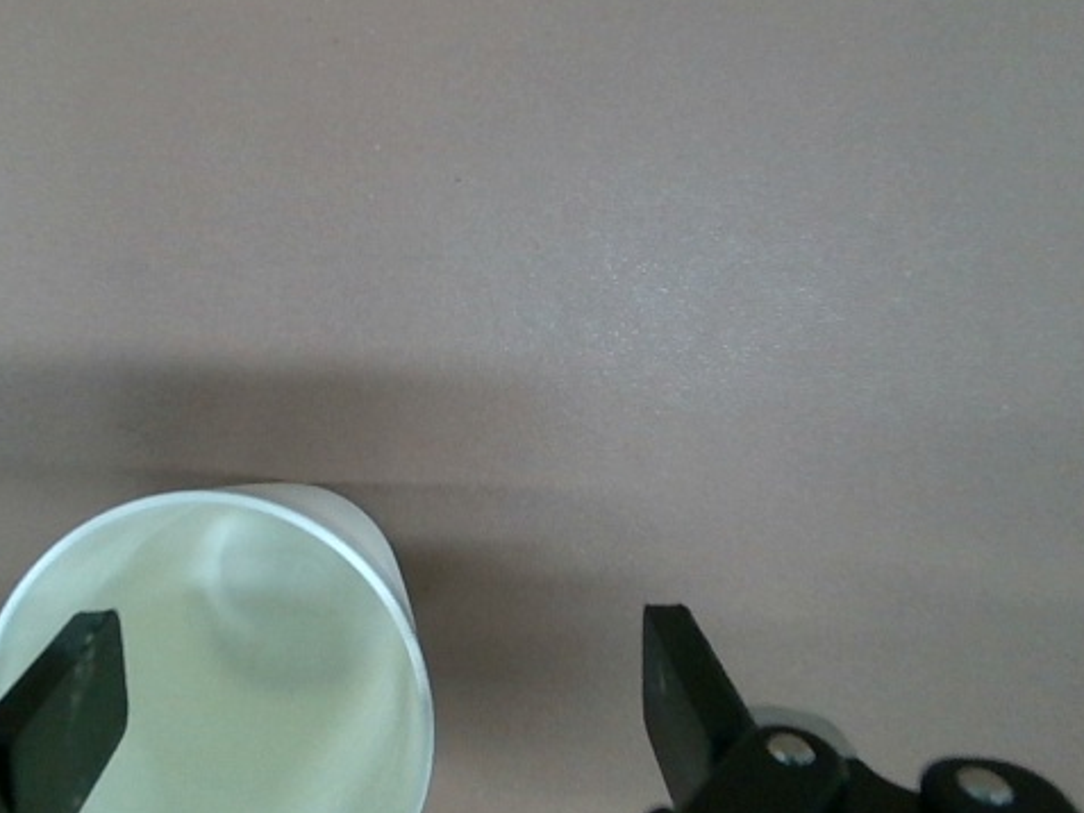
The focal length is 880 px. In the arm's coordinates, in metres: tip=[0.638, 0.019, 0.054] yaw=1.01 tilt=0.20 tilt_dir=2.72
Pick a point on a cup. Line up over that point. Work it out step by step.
Cup: at (282, 727)
Going straight down, the gripper lands at: (402, 562)
Error right in the image ~ -0.028 m
Error up in the image ~ -0.038 m
Image right, in the arm's axes = (cos(yaw), sin(yaw)) = (cos(1.01), sin(1.01)) = (0.532, 0.847)
Image up, in the arm's axes = (-sin(yaw), cos(yaw)) = (-0.847, 0.532)
Move = error right * image right + error up * image up = -0.028 * (0.532, 0.847) + (-0.038) * (-0.847, 0.532) = (0.017, -0.044) m
New position = tip + move = (0.638, 0.019) + (0.017, -0.044) = (0.655, -0.025) m
Distance to move = sqrt(0.017**2 + (-0.044)**2) = 0.047 m
Already lined up (within 0.02 m)? 0.047 >= 0.02, so no
